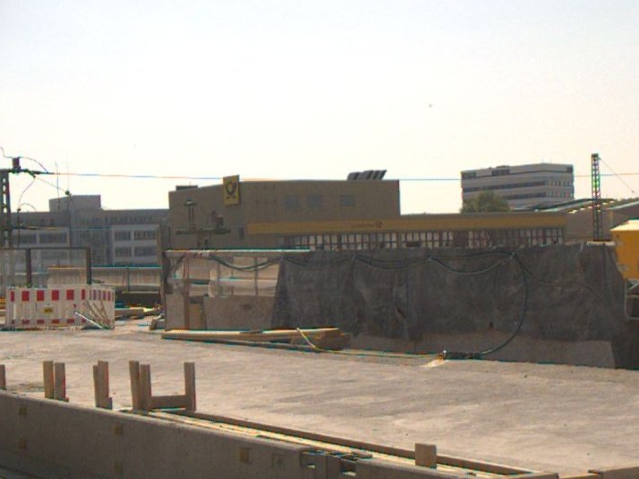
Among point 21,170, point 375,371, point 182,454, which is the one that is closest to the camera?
point 182,454

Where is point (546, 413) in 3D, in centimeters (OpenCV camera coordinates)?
(212, 156, 1377)

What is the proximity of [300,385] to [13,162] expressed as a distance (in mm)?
45014

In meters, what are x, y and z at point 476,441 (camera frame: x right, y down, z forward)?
(1.32, 1.64, 12.44)

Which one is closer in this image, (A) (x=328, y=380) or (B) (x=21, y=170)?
(A) (x=328, y=380)

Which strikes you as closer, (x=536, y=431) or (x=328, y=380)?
(x=536, y=431)

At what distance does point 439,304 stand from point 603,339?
3.01 metres

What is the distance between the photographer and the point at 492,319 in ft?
66.2

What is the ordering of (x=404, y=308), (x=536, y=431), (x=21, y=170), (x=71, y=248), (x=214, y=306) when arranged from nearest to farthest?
(x=536, y=431), (x=404, y=308), (x=214, y=306), (x=71, y=248), (x=21, y=170)

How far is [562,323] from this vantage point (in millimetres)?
19230

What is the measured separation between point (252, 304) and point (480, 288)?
5.89 m

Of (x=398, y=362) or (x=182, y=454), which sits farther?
(x=398, y=362)

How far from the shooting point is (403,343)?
2198 centimetres

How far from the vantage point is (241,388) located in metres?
16.8

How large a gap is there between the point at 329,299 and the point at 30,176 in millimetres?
38561

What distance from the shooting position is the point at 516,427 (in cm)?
1302

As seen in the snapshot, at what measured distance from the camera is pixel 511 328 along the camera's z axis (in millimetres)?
20056

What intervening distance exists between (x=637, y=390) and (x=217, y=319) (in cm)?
1225

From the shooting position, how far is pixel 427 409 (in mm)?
14417

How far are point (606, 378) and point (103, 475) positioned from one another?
26.7 ft

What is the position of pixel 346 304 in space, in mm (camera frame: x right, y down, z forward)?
(407, 972, 22939)

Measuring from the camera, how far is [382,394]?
15657 mm

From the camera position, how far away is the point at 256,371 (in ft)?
61.3
